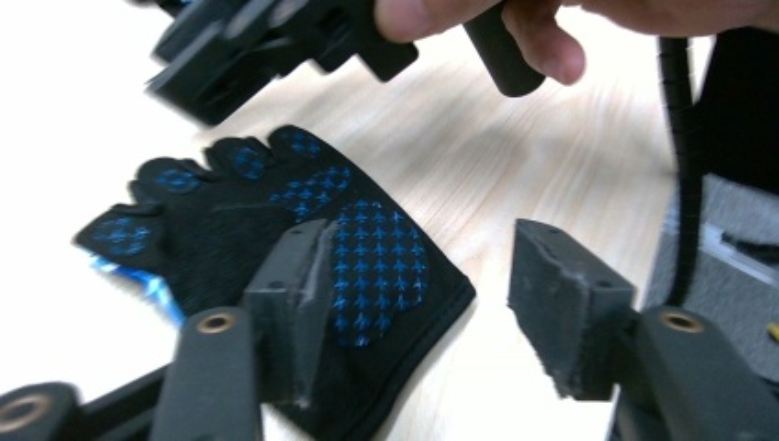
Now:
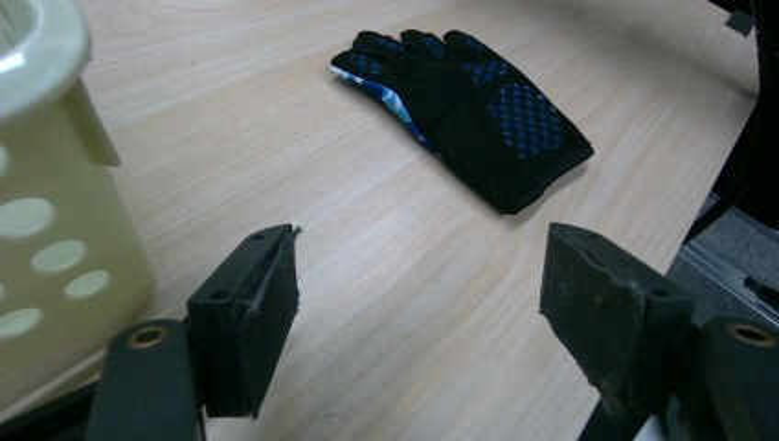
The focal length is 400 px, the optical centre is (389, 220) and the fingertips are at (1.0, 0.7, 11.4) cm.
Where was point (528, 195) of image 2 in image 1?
[370, 420]
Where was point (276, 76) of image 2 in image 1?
out of view
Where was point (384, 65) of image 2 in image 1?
[156, 229]
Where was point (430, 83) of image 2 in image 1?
[216, 253]
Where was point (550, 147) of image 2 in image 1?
[409, 306]
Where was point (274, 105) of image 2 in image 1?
out of view
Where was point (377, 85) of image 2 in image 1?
[135, 273]
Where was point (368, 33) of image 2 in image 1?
[156, 163]
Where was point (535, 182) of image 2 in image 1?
[380, 390]
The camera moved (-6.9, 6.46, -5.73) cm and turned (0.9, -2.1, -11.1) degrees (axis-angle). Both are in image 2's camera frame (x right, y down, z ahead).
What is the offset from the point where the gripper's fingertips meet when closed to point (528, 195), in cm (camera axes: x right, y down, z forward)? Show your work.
Same point in image 1: (370, 420)
Lens distortion: small
Corrected for the turn = (370, 420) rotated by (-0.9, 2.1, 11.1) degrees = (346, 421)
Shift in y = 421 - 195 = 226 px
Pixels from centre = 421 - 220 = 201 px
Depth = (focal length * move down - pixels from centre * move ahead) / shift = (400 * 6.46 - 201 * (-5.73)) / 226 = (2584 - (-1151.73)) / 226 = 3735.73 / 226 = 16.5 cm
Right of the camera = (x - centre x) * depth / focal length = (528 - 389) * 16.5 / 400 = 5.7 cm
Down from the camera = (y - centre y) * depth / focal length = (195 - 220) * 16.5 / 400 = -1.0 cm
Offset = (right, down, depth) - fingertips = (5.7, -1.0, 16.5) - (1.0, 0.7, 11.4) = (4.7, -1.7, 5.1) cm
Between the fingers? no
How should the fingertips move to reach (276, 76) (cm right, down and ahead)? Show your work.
Same point in image 1: out of view, so can't triangulate
Depth ~ 18.7 cm
Right of the camera = (x - centre x) * depth / focal length = (276 - 389) * 18.7 / 400 = -5.3 cm
Down from the camera = (y - centre y) * depth / focal length = (76 - 220) * 18.7 / 400 = -6.7 cm
Offset = (right, down, depth) - fingertips = (-5.3, -6.7, 18.7) - (1.0, 0.7, 11.4) = (-6.3, -7.4, 7.3) cm
Between the fingers? no
